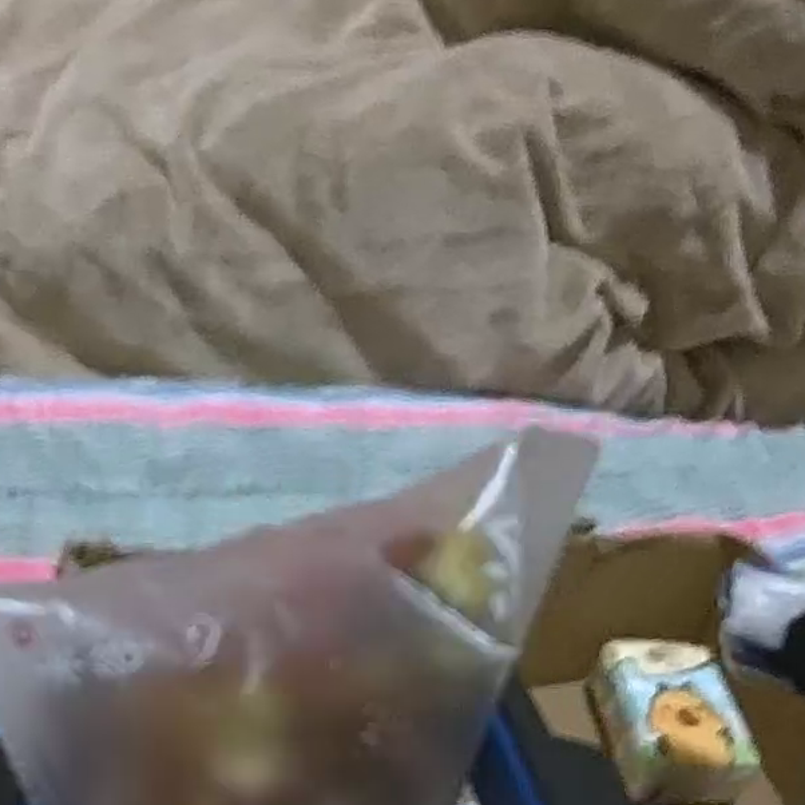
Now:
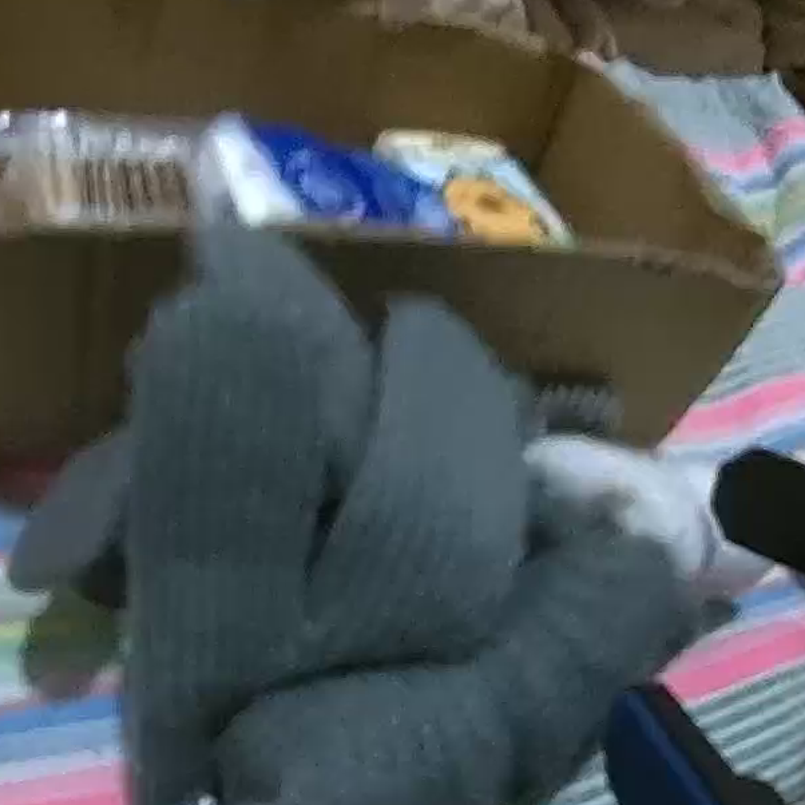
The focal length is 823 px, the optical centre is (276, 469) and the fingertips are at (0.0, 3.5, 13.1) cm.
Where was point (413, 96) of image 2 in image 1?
[614, 596]
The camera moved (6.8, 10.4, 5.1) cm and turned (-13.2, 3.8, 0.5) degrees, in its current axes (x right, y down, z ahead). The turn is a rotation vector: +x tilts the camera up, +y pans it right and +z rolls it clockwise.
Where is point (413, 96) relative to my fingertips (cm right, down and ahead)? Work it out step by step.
Match in image 1: (614, 596)
Lens distortion: too large to triangulate
Depth ≈ 24.4 cm
Right of the camera ≈ 4.5 cm
Down from the camera ≈ -12.0 cm
Offset = (right, down, depth) - fingertips = (4.5, -12.0, 24.4) - (0.0, 3.5, 13.1) = (4.5, -15.5, 11.3) cm
Is that point where the fingertips would close? no
